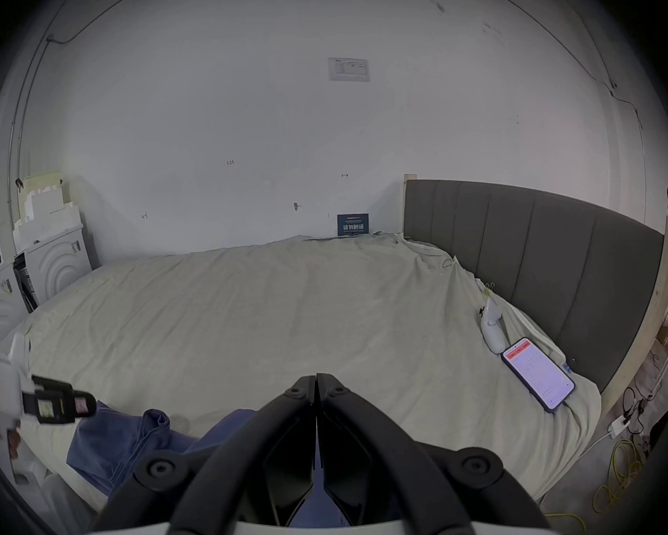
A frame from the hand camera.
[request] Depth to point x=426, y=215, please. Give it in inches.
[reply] 34.8
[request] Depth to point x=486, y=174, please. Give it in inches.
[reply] 47.3
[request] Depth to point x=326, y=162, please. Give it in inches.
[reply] 43.3
